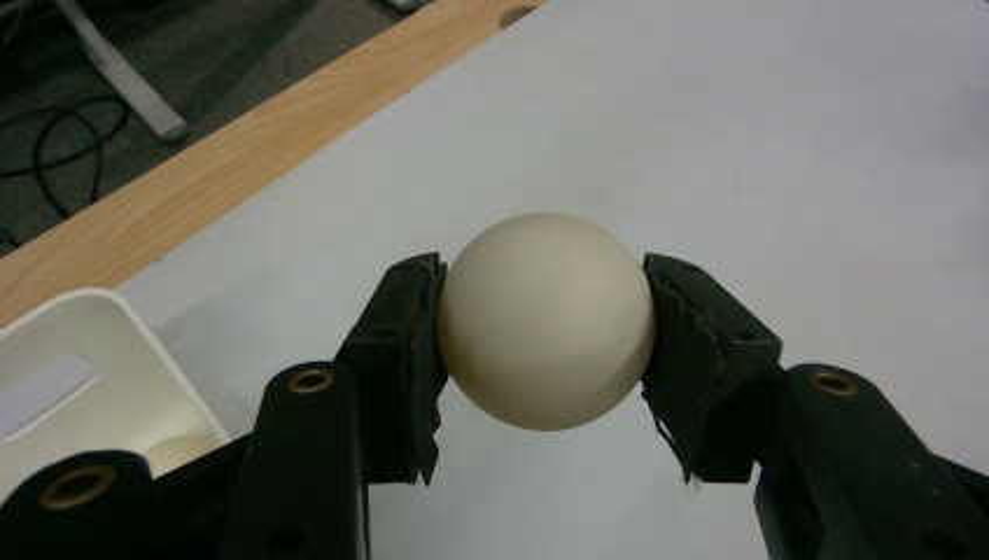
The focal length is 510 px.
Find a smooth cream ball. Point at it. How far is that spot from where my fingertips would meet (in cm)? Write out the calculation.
Where the fingertips would meet: at (540, 309), depth ≈ 11.2 cm
Smooth cream ball: at (544, 320), depth ≈ 8.3 cm
Forward = object depth − fingertip depth = 8.3 − 11.2 = -2.9 cm
Right of the fingertips ≈ -0.2 cm
Down from the fingertips ≈ 0.0 cm
Straight-line distance = √(forward² + right² + down²) = √((-2.9)² + (-0.2)² + 0.0²) = 2.9 cm
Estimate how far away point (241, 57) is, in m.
1.382
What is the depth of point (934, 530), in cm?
4.8
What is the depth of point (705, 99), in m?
0.363
